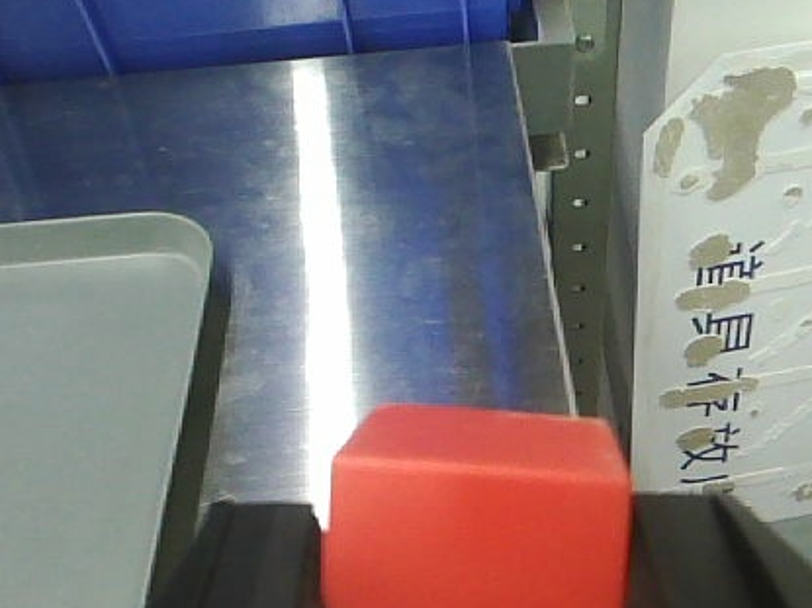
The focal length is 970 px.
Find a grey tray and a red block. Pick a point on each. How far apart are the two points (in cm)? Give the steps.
Grey tray: at (20, 354), depth ≈ 37.2 cm
Red block: at (476, 540), depth ≈ 9.8 cm
Difference in the image plane ≈ 17.2 cm
Depth difference = 37.2 - 9.8 = 27.4 cm
Distance = √(difference in the image plane² + depth difference²) = √(17.2² + 27.4²) = 32.4 cm
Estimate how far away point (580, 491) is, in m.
0.096
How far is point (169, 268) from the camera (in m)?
0.400
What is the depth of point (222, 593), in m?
0.089
